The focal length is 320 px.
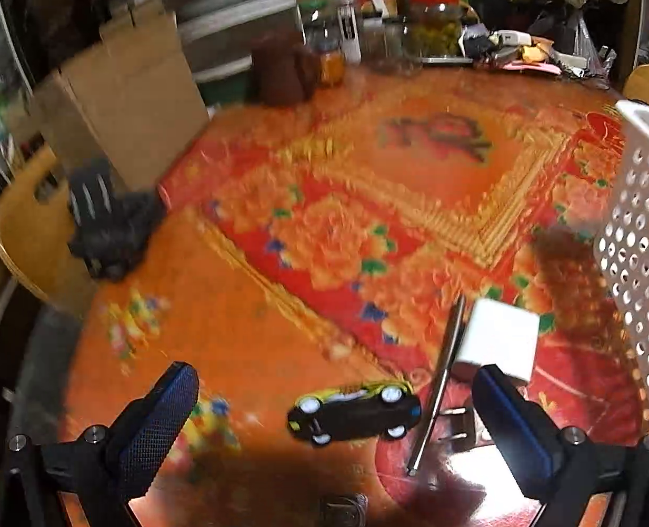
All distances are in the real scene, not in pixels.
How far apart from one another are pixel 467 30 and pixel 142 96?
577 mm

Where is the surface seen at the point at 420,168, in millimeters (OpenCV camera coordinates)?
(94, -94, 300)

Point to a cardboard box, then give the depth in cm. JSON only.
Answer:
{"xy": [132, 97], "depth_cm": 30.9}

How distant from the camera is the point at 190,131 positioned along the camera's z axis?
0.430 meters

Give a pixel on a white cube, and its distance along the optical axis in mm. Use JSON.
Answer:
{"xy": [499, 342], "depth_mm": 151}

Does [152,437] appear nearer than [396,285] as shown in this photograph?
Yes

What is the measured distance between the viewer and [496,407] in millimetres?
84

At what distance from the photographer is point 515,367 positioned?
0.459ft

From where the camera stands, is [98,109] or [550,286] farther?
[98,109]

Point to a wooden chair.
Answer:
(32, 233)

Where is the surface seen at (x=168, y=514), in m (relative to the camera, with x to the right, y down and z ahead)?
(-0.102, 0.159, 0.141)

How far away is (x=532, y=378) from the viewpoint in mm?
159

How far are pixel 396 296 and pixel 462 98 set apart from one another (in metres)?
0.349

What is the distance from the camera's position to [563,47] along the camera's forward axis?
449 millimetres

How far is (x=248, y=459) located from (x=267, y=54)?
0.483 meters

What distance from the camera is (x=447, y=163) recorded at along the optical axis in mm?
299

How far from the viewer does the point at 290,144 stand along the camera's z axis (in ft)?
1.225

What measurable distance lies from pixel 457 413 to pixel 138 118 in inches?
17.39

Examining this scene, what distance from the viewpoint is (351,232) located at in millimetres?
261

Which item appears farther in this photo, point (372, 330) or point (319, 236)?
point (319, 236)

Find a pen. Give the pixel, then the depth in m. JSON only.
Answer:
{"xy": [436, 387], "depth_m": 0.162}
